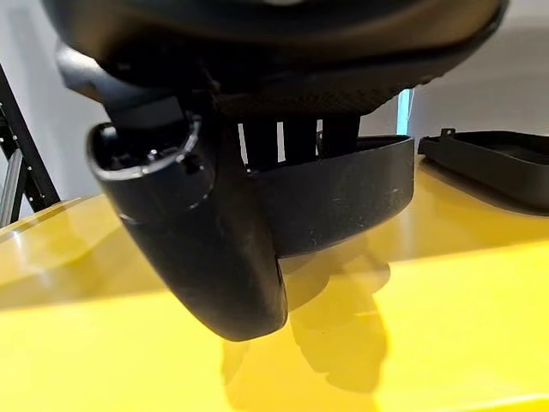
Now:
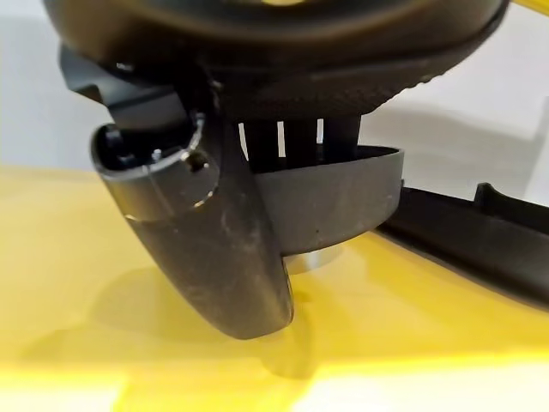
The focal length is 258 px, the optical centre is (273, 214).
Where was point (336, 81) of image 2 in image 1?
on the gripper
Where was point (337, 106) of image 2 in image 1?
on the gripper
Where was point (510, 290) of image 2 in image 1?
out of view
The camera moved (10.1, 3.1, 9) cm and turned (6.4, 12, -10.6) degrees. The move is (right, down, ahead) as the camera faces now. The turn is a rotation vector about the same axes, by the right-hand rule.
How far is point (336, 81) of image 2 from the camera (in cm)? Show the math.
Same point in image 1: it moves with the camera, so can't triangulate
Depth by eye ≈ 6.0 cm
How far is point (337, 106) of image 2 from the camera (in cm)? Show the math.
Same point in image 1: it moves with the camera, so can't triangulate
Depth by eye ≈ 7.5 cm
